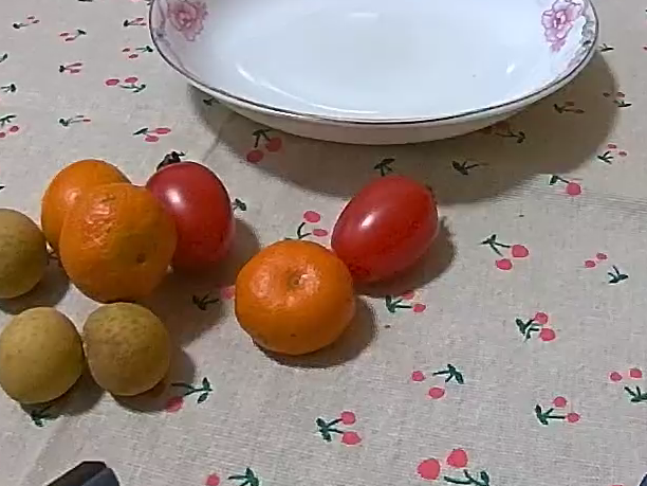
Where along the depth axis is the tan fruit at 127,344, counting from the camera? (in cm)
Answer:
20.8
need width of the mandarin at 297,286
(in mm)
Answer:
33
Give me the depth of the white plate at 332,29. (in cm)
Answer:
34.8
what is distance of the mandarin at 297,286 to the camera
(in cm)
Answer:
22.1
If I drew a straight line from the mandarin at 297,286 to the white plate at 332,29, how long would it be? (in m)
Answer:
0.174
